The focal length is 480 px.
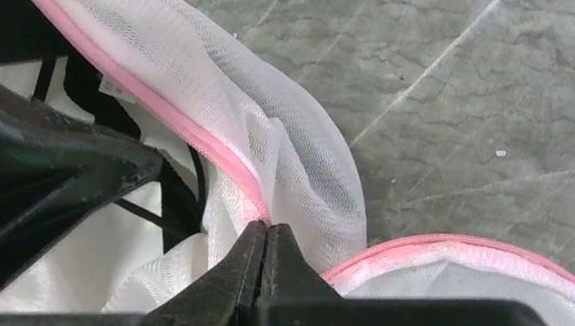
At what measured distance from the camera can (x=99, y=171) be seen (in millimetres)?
146

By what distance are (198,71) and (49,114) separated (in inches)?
1.77

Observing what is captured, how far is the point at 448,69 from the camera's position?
21.6cm

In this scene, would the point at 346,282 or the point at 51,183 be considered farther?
the point at 346,282

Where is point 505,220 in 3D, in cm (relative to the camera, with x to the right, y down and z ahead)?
(9.7, 2.6, 21.3)

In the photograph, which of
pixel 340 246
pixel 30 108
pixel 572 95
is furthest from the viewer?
pixel 572 95

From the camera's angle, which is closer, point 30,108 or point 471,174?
point 30,108

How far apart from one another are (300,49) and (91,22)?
0.107 m

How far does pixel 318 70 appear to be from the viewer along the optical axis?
0.229 metres

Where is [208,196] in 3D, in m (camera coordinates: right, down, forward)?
(-0.029, 0.012, 0.176)

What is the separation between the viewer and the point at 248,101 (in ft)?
0.511

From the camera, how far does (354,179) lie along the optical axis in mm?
184

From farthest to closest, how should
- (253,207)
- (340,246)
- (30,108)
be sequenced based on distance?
(340,246)
(253,207)
(30,108)

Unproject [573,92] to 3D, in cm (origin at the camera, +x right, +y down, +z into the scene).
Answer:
(12.3, -3.0, 20.6)

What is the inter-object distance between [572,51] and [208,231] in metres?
0.170

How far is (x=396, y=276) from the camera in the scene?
0.539 feet

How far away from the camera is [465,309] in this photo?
34 millimetres

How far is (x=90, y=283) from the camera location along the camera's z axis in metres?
0.202

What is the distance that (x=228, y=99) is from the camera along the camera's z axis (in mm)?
151

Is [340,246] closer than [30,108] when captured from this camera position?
No

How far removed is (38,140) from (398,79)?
0.156 meters

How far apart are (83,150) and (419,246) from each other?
111 millimetres
